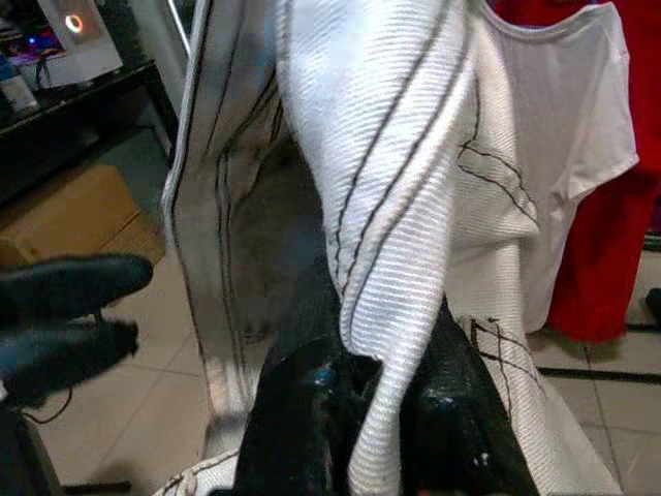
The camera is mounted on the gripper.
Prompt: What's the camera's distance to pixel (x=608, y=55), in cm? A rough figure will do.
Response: Depth: 47 cm.

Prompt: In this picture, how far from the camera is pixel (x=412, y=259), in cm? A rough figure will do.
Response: About 6 cm from the camera.

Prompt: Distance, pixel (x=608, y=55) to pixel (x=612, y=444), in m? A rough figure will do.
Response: 0.71 m or so.

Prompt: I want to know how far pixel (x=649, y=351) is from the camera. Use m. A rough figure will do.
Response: It's 0.89 m away.

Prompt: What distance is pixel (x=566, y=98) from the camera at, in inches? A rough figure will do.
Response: About 21 in.

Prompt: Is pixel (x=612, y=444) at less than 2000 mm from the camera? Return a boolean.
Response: true

